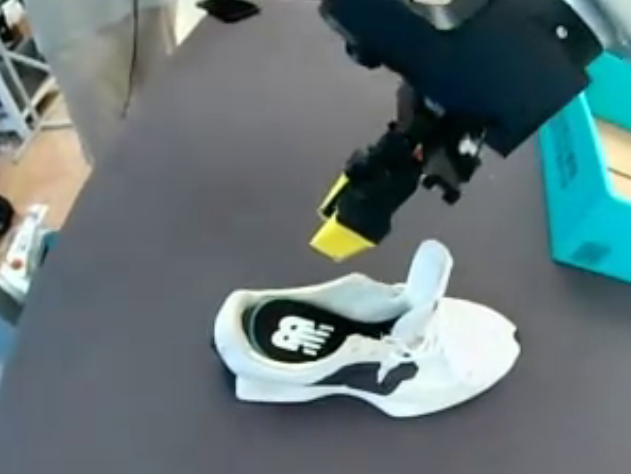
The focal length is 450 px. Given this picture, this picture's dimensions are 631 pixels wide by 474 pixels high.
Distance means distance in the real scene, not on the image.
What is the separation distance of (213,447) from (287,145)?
0.401 m

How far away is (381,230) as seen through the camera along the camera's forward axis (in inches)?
10.06

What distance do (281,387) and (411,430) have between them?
135 millimetres

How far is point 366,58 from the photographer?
18.9 centimetres

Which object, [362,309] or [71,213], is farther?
[71,213]

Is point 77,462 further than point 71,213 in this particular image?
No

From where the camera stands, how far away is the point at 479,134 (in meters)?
0.191

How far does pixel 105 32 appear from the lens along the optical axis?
2.658 ft

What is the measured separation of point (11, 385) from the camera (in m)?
0.424

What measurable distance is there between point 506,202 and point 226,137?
0.396 metres

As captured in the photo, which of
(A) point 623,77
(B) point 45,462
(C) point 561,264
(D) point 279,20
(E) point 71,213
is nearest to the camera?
(B) point 45,462

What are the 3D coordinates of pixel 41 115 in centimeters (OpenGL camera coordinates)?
(-136.5, 70.0, -190.9)

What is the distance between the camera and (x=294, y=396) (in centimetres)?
39.9

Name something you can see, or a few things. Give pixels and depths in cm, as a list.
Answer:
- raised white tongue (428,279): 34.2 cm

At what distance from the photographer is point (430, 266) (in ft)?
1.114

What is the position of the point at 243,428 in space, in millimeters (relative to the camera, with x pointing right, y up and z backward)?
(-73, -181, -401)

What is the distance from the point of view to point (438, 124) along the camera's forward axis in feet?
0.657

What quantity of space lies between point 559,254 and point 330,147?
0.332 meters
